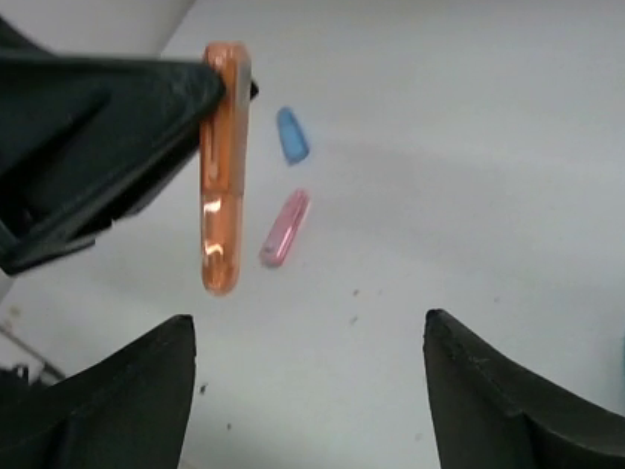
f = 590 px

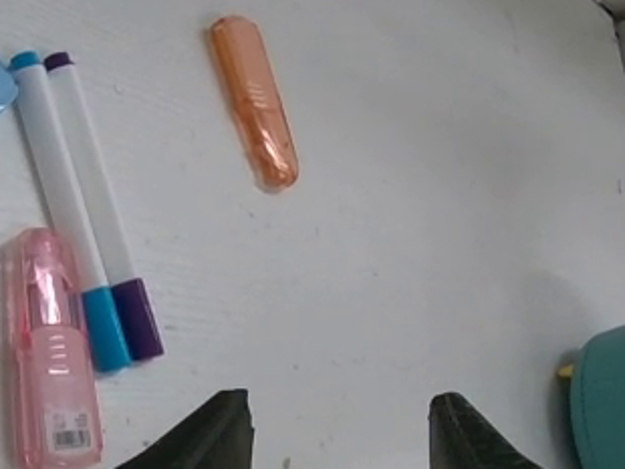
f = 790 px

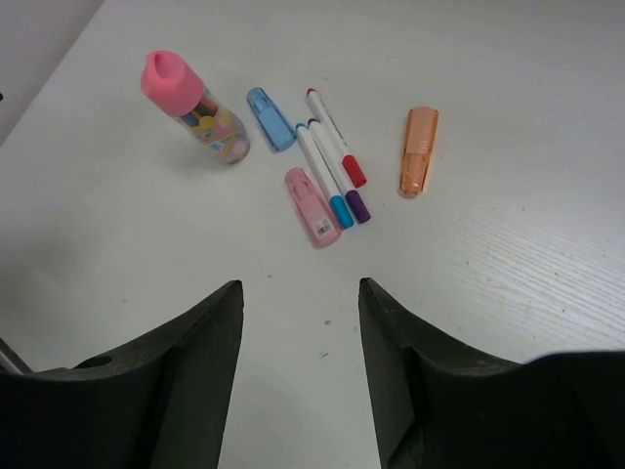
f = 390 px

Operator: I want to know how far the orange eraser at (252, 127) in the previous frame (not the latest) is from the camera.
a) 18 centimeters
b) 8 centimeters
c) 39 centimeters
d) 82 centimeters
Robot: c
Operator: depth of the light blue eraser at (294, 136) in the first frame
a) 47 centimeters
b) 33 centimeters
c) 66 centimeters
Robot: c
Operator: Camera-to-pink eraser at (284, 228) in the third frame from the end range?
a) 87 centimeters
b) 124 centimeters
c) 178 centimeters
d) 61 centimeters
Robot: d
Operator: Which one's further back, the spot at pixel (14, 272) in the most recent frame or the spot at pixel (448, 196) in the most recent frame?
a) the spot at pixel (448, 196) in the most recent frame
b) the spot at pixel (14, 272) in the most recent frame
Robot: b
